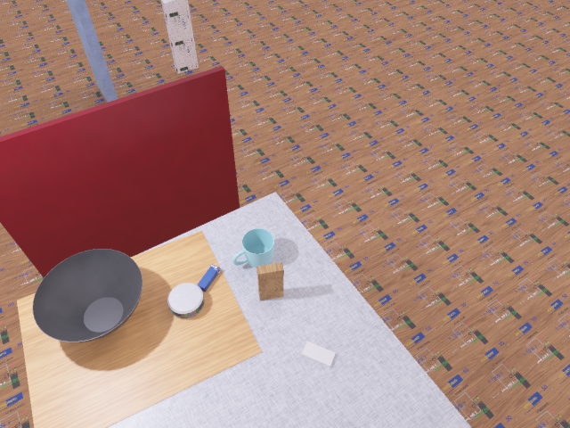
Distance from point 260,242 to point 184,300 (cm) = 25.5 cm
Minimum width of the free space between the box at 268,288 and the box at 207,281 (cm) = 12.0 cm
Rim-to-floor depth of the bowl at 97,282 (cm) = 10.7 cm
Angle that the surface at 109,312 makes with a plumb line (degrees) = 90°
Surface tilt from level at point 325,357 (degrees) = 0°
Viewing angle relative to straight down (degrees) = 40°
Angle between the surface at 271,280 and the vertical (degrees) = 0°
